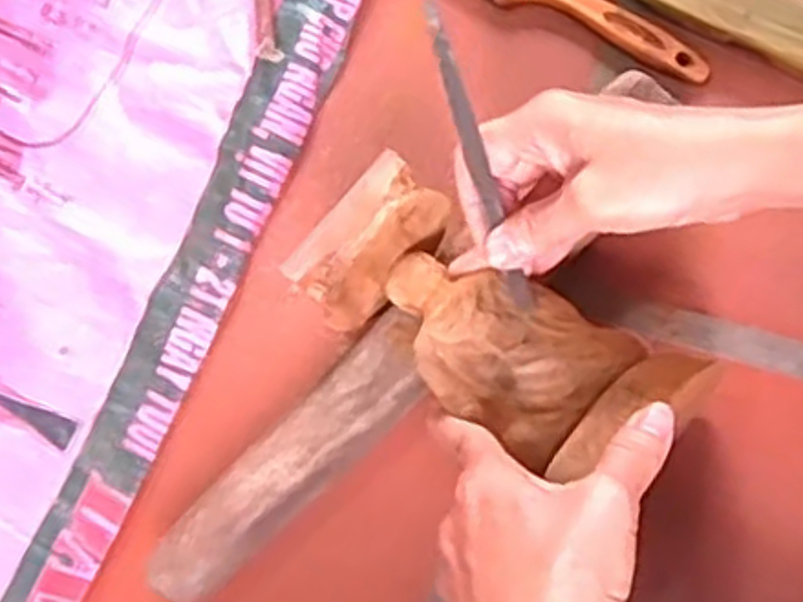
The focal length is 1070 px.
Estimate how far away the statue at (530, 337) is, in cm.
47.2
